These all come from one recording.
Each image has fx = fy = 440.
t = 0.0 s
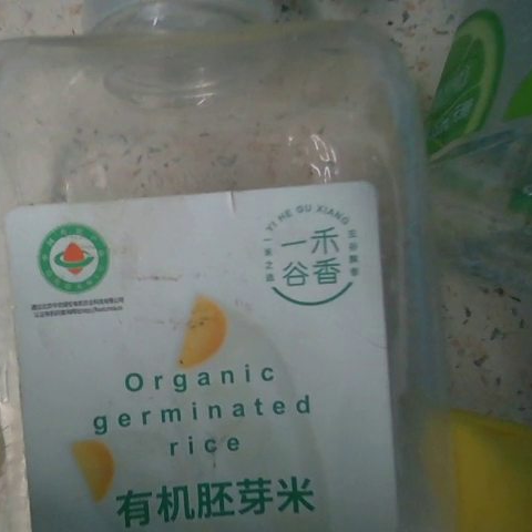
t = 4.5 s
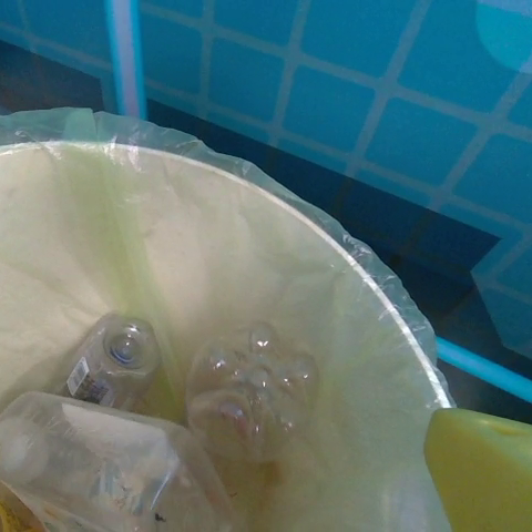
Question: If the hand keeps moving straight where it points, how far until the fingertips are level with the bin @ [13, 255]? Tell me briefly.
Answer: Estimated 0.14 m.

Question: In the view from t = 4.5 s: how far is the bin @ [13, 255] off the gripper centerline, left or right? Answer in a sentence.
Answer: My estimate is 0.10 m left.

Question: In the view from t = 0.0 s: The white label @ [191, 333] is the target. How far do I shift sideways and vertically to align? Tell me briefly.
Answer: Just 0.00 m left and 0.03 m up.

